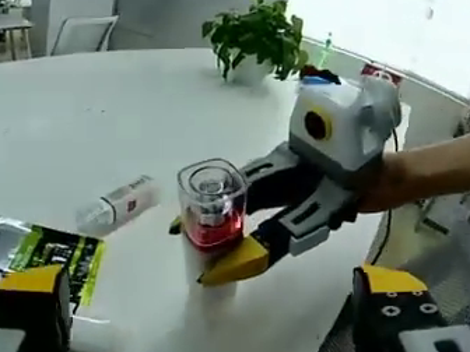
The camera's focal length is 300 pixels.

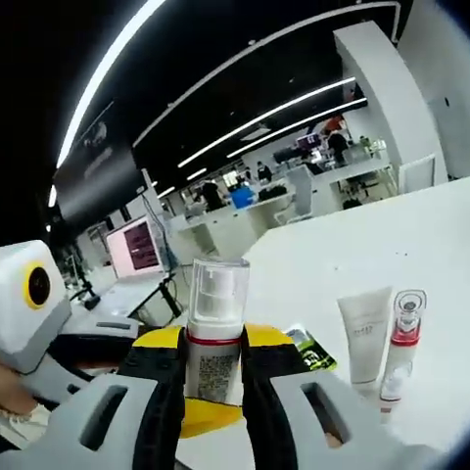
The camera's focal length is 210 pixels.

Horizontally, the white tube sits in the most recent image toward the right.
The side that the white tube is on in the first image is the left.
